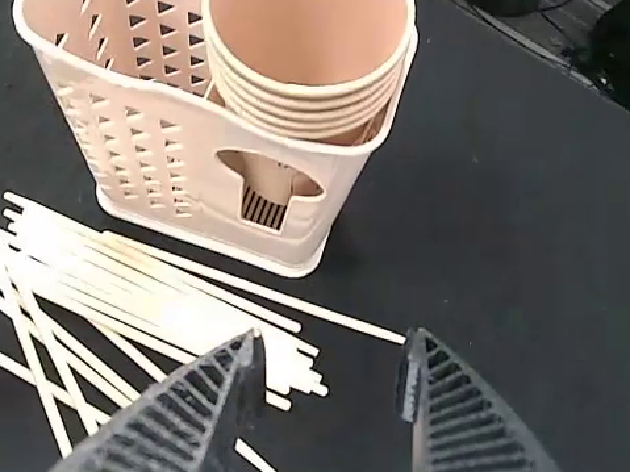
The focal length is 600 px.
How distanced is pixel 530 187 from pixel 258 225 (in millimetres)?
193

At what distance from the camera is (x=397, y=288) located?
1.193 ft

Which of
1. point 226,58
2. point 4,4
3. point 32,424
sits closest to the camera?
point 226,58

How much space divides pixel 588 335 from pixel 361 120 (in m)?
0.229

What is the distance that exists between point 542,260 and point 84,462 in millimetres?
343

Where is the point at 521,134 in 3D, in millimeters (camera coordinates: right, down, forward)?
(140, -68, 411)

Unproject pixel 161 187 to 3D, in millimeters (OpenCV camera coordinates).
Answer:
(-79, -25, 305)

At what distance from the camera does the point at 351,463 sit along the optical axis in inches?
12.88

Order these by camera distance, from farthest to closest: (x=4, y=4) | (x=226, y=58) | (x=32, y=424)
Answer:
(x=4, y=4) → (x=32, y=424) → (x=226, y=58)

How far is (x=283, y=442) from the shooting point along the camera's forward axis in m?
0.326

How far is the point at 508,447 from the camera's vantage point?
94 millimetres

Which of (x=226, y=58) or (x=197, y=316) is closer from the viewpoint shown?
(x=226, y=58)

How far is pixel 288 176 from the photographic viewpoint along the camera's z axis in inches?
11.01

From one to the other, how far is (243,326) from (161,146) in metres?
0.122

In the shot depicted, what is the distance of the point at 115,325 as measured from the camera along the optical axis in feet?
1.082

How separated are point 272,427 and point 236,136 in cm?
17.3

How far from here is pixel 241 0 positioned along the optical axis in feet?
0.797

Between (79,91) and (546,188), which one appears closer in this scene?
(79,91)

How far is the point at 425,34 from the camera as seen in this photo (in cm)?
42.6

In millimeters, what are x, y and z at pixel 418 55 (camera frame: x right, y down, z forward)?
(72, -125, 420)

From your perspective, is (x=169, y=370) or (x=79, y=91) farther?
(x=169, y=370)

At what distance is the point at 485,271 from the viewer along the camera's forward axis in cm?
37.5

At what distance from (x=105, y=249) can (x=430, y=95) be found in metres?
0.235
